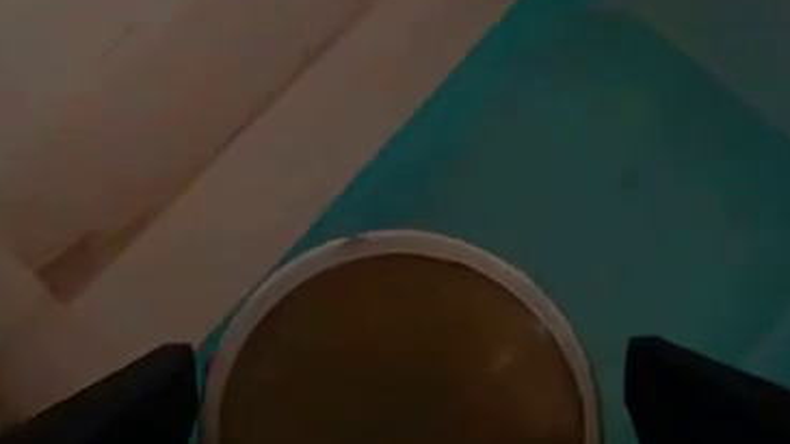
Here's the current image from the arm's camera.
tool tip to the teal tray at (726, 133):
16.7 cm
